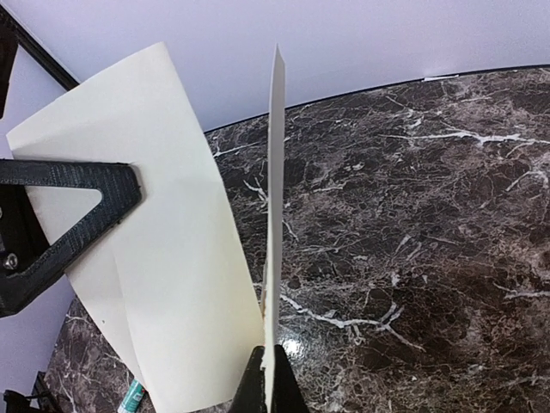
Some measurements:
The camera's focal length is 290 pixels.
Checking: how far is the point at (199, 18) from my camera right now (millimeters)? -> 449 mm
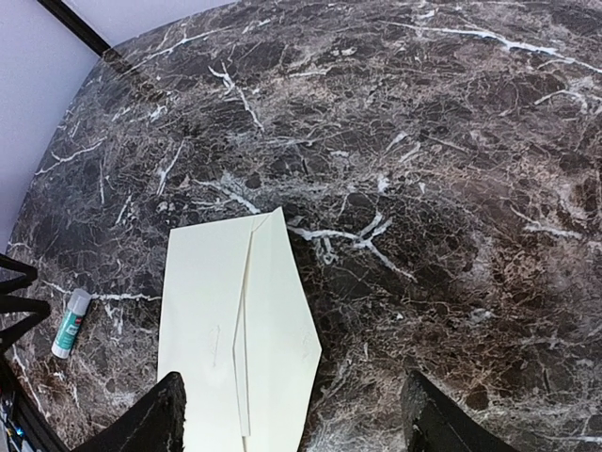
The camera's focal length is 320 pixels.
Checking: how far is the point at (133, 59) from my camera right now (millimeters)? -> 517 mm
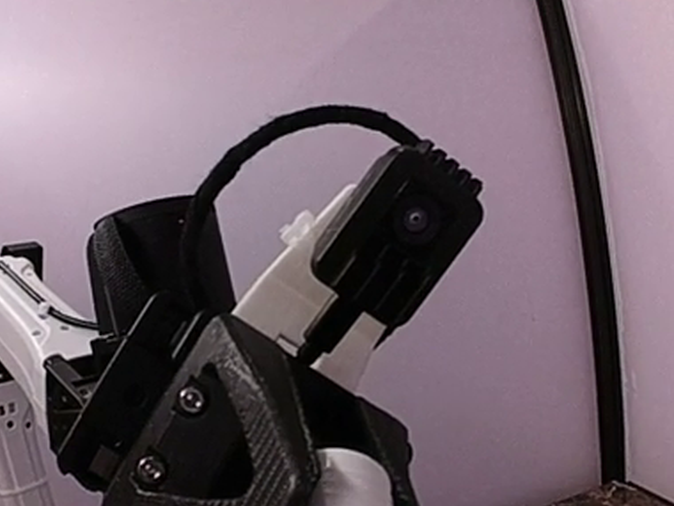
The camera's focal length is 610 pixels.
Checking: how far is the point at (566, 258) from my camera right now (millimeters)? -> 849 mm
